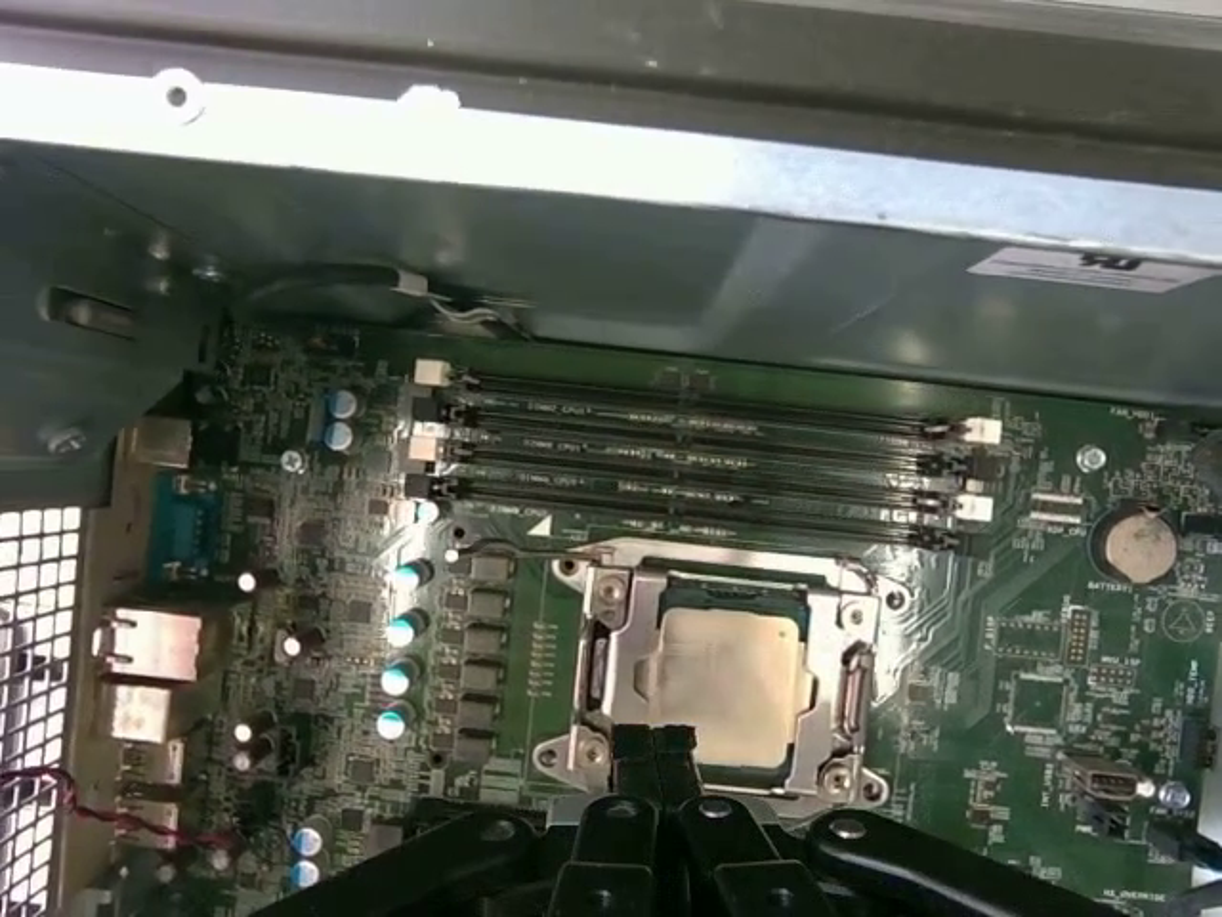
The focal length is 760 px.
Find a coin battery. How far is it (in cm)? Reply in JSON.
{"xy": [1140, 545], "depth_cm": 21.1}
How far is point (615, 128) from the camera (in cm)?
6.8
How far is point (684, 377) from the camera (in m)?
0.21
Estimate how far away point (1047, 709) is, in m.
0.22
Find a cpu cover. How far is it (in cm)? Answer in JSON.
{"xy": [602, 660], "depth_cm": 21.2}
